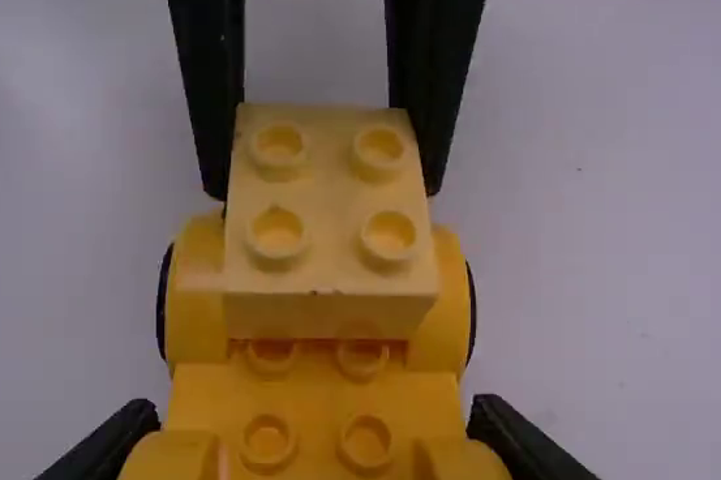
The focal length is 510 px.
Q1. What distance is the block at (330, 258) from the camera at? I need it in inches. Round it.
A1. The depth is 3 inches.

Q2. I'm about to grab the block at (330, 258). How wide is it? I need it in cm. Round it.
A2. About 3 centimetres across.

